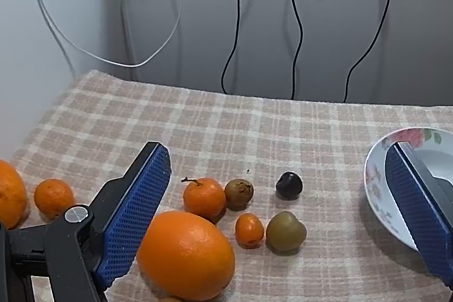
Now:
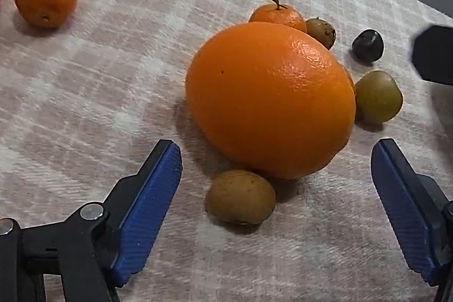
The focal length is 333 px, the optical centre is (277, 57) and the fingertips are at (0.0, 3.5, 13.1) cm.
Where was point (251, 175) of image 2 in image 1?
[175, 301]
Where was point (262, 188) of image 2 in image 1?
out of view
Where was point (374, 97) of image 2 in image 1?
[281, 232]
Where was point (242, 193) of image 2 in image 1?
out of view
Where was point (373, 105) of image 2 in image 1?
[277, 240]
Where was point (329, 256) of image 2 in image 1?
out of view
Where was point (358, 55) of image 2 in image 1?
[281, 194]
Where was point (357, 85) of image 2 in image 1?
[268, 225]
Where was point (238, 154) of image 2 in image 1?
[163, 289]
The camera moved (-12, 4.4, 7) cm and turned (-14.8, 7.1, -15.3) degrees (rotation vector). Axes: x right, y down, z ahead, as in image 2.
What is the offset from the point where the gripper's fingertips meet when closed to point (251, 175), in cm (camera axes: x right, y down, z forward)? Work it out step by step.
In image 1: (175, 301)
Lens distortion: too large to triangulate
Depth ≈ 12.7 cm
Right of the camera ≈ -1.0 cm
Down from the camera ≈ 4.7 cm
Offset = (right, down, depth) − fingertips = (-1.0, 4.7, 12.7) − (0.0, 3.5, 13.1) = (-1.0, 1.2, -0.4) cm
Between the fingers? maybe
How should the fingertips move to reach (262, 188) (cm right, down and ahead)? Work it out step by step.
In image 1: out of view, so can't triangulate
Depth ≈ 12.4 cm
Right of the camera ≈ -0.6 cm
Down from the camera ≈ 5.2 cm
Offset = (right, down, depth) − fingertips = (-0.6, 5.2, 12.4) − (0.0, 3.5, 13.1) = (-0.6, 1.7, -0.7) cm
Between the fingers? maybe
